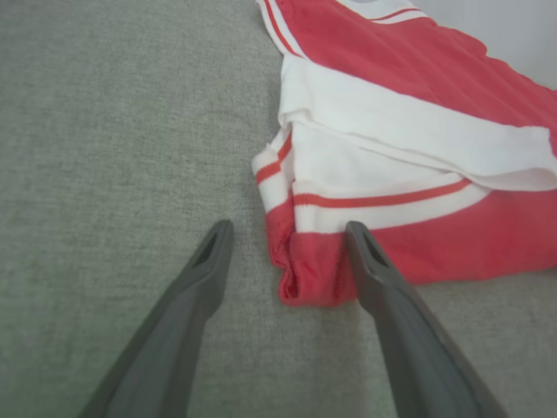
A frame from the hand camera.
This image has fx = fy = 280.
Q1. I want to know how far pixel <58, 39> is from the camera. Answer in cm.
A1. 12.1 cm

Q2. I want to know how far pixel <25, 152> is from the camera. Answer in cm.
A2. 9.0 cm

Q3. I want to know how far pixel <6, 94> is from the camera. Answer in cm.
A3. 9.8 cm

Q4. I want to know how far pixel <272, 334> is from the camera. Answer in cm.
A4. 8.7 cm

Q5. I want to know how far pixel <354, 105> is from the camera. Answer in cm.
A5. 14.7 cm

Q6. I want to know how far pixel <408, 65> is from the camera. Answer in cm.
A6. 18.6 cm

